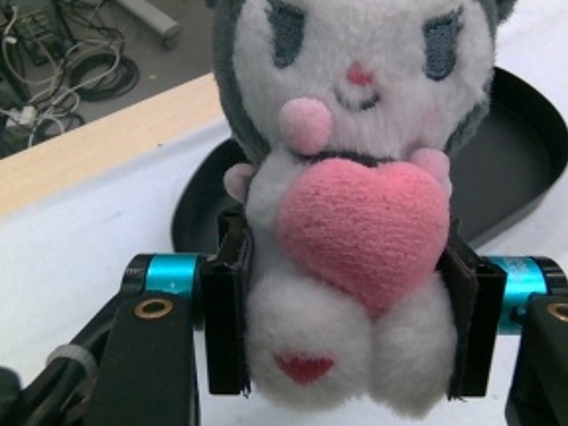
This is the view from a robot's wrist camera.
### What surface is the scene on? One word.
Table

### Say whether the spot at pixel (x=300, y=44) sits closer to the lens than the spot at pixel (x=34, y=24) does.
Yes.

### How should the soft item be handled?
Hold it gently so the soft fabric isn't crushed or torn.

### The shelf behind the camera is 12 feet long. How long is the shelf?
The shelf is 12 feet long.

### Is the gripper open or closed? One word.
Closed

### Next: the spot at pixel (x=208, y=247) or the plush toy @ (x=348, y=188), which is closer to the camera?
The plush toy @ (x=348, y=188).

